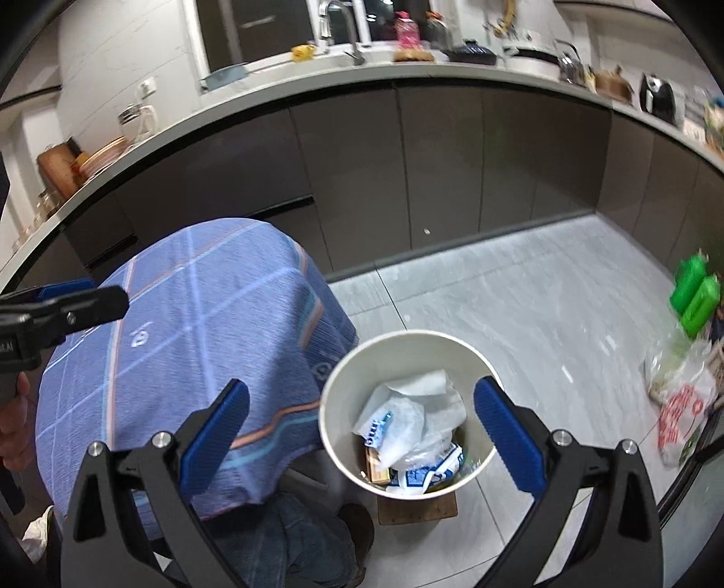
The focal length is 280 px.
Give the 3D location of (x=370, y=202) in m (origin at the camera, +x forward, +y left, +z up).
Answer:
(0.939, -0.025, 0.346)

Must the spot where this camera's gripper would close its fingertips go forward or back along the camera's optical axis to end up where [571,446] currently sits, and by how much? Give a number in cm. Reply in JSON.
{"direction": "back", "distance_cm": 7.2}

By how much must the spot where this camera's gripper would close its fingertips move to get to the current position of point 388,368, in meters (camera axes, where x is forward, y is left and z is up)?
(0.230, -0.031, -0.052)

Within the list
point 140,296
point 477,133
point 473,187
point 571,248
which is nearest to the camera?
point 140,296

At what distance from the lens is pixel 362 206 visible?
940 mm

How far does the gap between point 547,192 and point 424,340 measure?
125.8 centimetres

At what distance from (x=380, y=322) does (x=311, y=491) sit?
0.591 meters

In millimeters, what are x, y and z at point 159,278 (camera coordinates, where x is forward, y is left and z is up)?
(347, 317, 35)

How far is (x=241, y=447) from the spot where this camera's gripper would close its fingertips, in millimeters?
116

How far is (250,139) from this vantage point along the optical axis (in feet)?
2.232

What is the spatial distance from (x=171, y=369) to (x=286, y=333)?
0.125 meters

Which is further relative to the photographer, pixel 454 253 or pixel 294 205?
pixel 454 253

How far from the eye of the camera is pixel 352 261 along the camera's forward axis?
43.07 inches

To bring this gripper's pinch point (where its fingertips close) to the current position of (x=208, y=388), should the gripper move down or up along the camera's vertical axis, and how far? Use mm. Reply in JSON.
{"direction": "down", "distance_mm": 34}

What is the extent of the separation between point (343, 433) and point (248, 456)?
7.15 inches

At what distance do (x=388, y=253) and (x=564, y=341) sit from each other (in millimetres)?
754

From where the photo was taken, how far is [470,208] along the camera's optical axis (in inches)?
41.46

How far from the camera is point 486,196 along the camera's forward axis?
3.360 feet

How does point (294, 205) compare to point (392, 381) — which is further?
point (294, 205)

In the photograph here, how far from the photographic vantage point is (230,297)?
0.905 ft

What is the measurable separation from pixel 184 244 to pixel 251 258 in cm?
20.1

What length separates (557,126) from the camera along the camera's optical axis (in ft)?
2.743

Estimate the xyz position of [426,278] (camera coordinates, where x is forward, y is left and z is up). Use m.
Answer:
(1.075, -0.250, 0.088)

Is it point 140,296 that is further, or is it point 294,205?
point 294,205

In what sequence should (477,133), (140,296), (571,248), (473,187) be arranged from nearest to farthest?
(140,296)
(477,133)
(473,187)
(571,248)

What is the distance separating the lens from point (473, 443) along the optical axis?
324 millimetres

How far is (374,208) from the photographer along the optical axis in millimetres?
956
